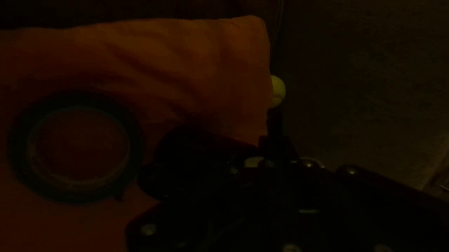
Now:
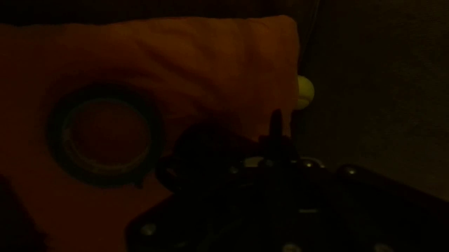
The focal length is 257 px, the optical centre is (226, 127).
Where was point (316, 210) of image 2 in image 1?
on the gripper
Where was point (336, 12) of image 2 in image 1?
[301, 11]
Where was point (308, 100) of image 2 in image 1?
[281, 98]
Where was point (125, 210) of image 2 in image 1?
[103, 228]
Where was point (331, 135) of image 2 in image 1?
[305, 131]
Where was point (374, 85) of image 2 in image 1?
[341, 79]
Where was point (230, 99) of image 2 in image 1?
[208, 100]
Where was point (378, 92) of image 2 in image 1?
[346, 86]
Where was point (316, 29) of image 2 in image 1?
[283, 28]
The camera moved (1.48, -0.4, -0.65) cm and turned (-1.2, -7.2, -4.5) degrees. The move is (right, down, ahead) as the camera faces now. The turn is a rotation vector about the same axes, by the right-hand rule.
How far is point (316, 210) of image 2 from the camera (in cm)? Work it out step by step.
Same point in image 1: it moves with the camera, so can't triangulate
Depth: about 9.9 cm
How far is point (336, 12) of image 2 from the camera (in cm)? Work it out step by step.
Same point in image 1: (301, 11)
Lens distortion: small
With the camera's turn undone = (301, 11) rotated by (1.2, 7.2, 4.5) degrees = (348, 7)
Shift in x = 348 - 336 = 12 px
Pixels from centre = 348 - 226 = 122 px
Depth = (focal length * move right - pixels from centre * move ahead) / shift = (257 * 1.48 - 122 * (-0.65)) / 12 = (380.36 - (-79.3)) / 12 = 459.66 / 12 = 38.3 cm
